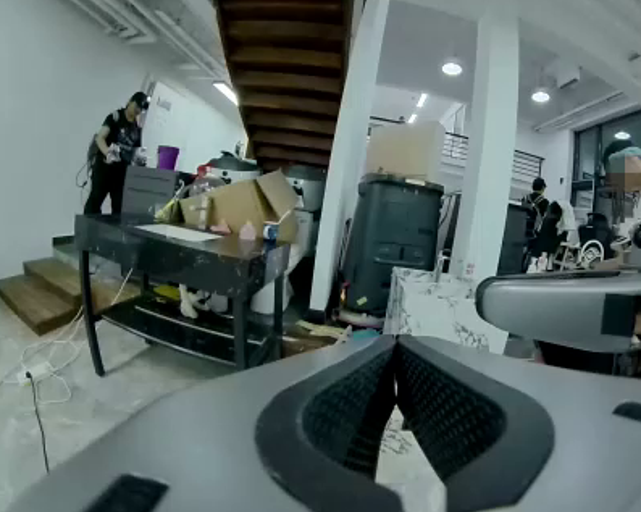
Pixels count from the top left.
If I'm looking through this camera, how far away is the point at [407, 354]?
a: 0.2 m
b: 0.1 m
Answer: b
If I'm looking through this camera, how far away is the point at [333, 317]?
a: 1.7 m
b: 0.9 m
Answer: a
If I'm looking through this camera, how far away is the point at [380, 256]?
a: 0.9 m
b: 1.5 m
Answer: b
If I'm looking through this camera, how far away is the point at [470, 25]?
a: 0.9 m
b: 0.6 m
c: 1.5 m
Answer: c
